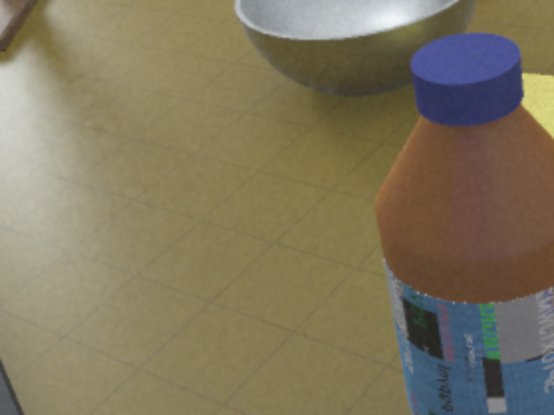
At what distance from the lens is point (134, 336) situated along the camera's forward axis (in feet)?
1.570

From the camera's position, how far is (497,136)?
12.00 inches

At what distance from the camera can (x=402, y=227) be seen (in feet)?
1.047

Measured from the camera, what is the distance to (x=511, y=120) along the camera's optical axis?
0.307m

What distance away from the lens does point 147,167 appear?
59.3 centimetres

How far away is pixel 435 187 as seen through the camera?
1.019 feet

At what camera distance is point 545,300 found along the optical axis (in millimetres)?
316

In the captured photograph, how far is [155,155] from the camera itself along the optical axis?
60.2cm

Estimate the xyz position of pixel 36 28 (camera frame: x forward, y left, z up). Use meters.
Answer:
(0.781, 0.167, 0.125)

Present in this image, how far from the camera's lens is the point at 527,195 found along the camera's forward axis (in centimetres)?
30.6
